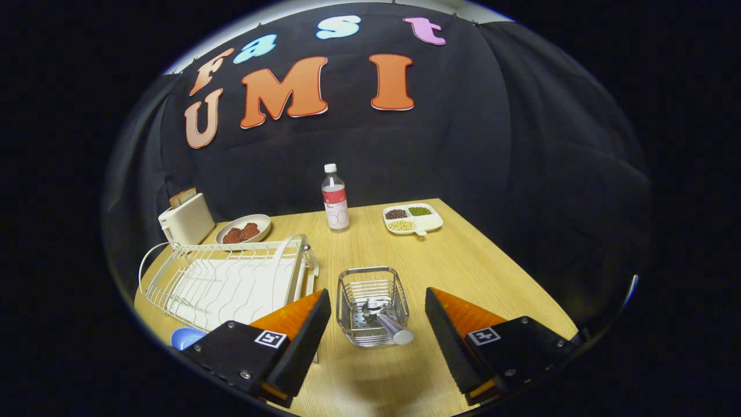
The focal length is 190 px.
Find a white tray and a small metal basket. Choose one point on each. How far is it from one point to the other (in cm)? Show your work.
White tray: pixel (413, 219), depth ~ 48.0 cm
Small metal basket: pixel (373, 305), depth ~ 24.3 cm
Offset across the image ~ 17.0 cm
Depth offset = 48.0 - 24.3 = 23.7 cm
Total distance = sqrt(offset across the image**2 + depth offset**2) = sqrt(17.0**2 + 23.7**2) = 29.2 cm
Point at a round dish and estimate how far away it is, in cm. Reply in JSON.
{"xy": [244, 229], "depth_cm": 47.7}
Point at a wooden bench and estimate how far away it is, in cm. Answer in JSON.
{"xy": [463, 271], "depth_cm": 30.8}
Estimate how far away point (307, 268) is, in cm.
34.8
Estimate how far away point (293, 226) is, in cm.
54.1
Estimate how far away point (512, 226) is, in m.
0.672
